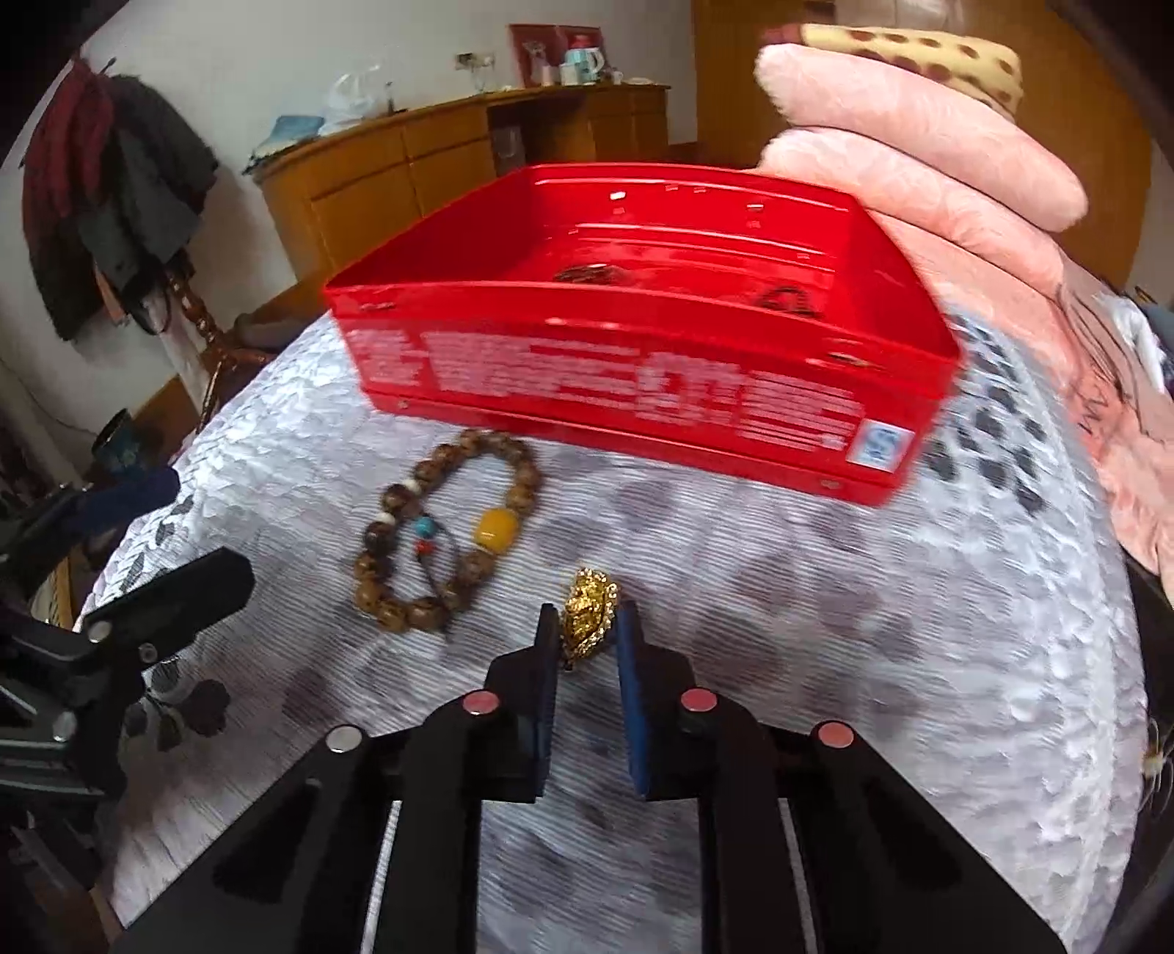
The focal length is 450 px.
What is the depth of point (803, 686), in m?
0.110
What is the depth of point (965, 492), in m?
0.143
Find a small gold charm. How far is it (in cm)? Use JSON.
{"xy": [588, 613], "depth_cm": 12.5}
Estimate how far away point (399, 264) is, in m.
0.192
